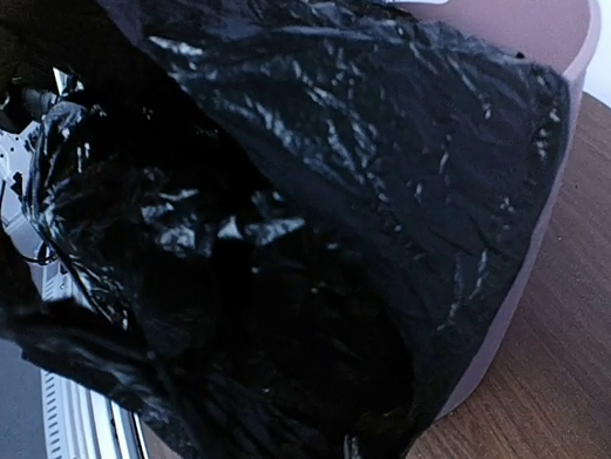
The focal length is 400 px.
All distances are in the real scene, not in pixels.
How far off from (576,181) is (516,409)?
263 millimetres

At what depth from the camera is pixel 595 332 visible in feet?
0.89

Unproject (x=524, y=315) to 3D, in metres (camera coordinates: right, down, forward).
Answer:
(0.192, 0.074, 0.307)

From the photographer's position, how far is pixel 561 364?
268mm

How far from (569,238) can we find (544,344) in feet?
0.39

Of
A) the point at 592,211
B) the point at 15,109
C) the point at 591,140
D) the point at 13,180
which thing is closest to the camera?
the point at 15,109

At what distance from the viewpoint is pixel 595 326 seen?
274 mm

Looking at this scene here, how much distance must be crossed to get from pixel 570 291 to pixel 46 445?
59.2 cm

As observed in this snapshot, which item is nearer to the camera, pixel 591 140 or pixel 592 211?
pixel 592 211

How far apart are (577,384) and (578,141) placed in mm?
302

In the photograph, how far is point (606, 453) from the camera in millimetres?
209

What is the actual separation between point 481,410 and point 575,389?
3.24 inches

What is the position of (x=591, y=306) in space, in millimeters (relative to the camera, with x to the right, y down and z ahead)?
(254, 68, 286)

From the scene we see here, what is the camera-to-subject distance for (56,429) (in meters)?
0.37

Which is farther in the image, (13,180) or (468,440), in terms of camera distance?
(13,180)

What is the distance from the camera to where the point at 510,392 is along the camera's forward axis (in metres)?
0.27

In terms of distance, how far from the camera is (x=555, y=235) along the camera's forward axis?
34.2 centimetres

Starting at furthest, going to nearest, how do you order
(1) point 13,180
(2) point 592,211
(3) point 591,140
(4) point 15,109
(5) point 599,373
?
(1) point 13,180 → (3) point 591,140 → (2) point 592,211 → (4) point 15,109 → (5) point 599,373

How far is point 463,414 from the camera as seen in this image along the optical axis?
274 mm

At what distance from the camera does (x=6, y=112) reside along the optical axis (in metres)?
0.29

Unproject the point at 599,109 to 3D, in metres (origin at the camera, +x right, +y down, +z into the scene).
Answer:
(0.400, -0.167, 0.423)

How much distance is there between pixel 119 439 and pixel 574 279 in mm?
479

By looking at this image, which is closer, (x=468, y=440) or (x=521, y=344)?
(x=468, y=440)
